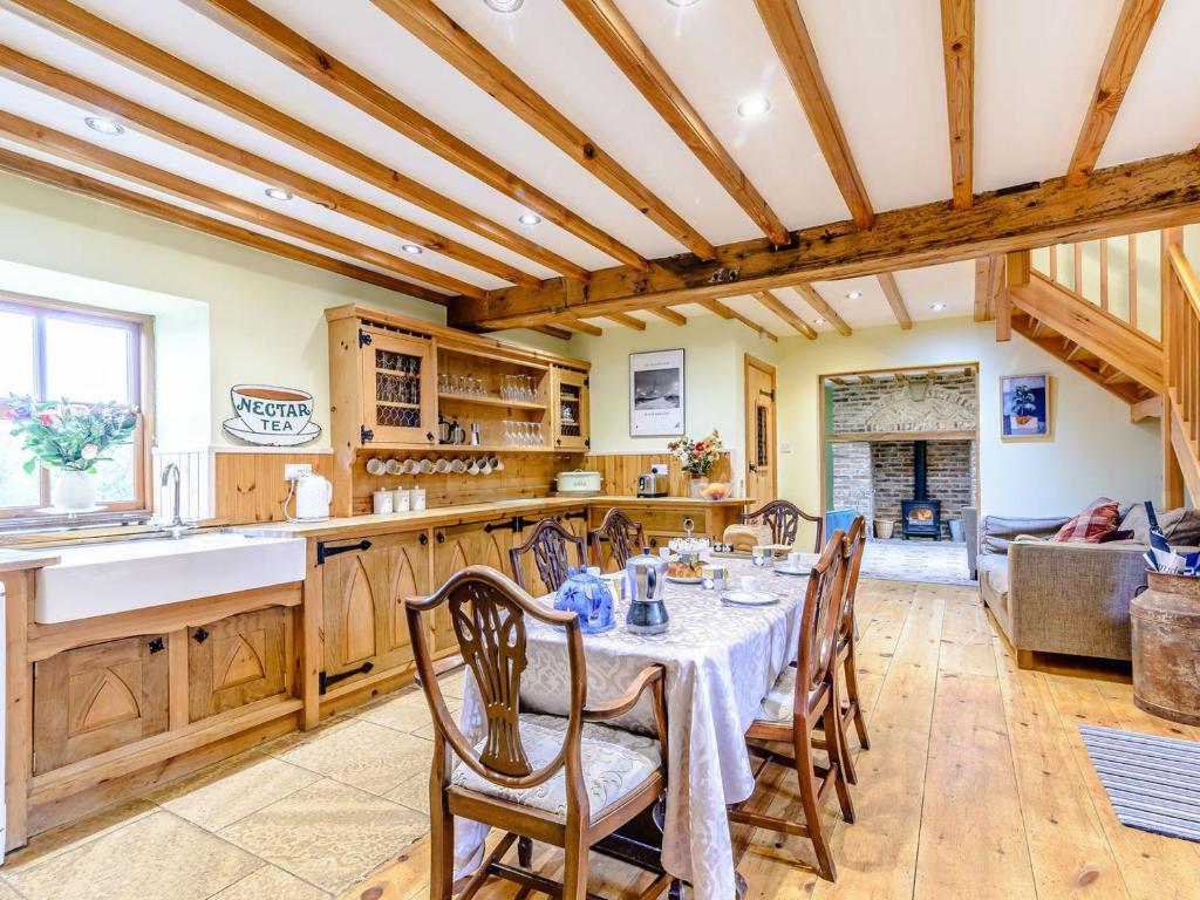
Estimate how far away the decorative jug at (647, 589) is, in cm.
188.7
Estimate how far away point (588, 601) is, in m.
1.910
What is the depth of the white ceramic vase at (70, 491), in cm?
277.5
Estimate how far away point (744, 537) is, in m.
3.357
